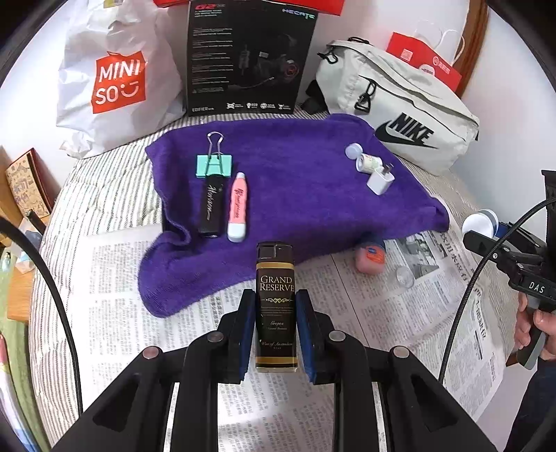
Question: Please compare the green binder clip and the point at (266,72) and say which is nearer to the camera.
Answer: green binder clip

Question: So how far away from us is the point at (425,337) in this picture? Report lengths in inches. Leave out the unit.
Answer: 6.5

Question: Could you estimate how far the point at (392,120) is from the camera? Report lengths in inches. Leave out the unit.
Answer: 11.8

Question: Where in the image do you see a small orange Vaseline jar, and how far from the camera (in inches)?
Answer: (370,257), 7.5 inches

Question: Work out how far the Nike bag is from the camera's viewpoint. Report lengths in inches. Leave out the unit.
Answer: 11.7

Question: Point to a pink tube, then give the depth in inches.
Answer: (237,208), 7.9 inches

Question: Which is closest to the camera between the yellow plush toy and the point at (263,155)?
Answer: can't see any yellow plush toy

